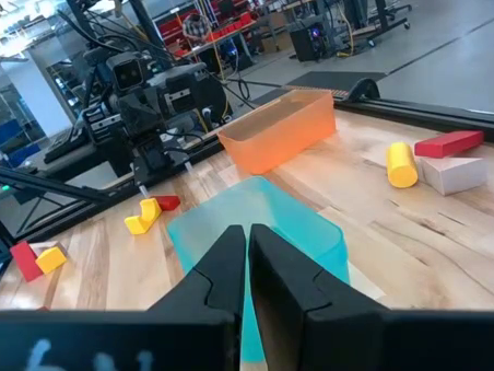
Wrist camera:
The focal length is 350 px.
How far forward must the end effector still travel before its fingertips come level with the red block @ (457, 140)?
27.7 cm
fingers to the pale wooden block @ (455, 175) how far
33.3 cm
Lateral shift needed to align the end effector with the red block @ (457, 140)?
Right: 25.3 cm
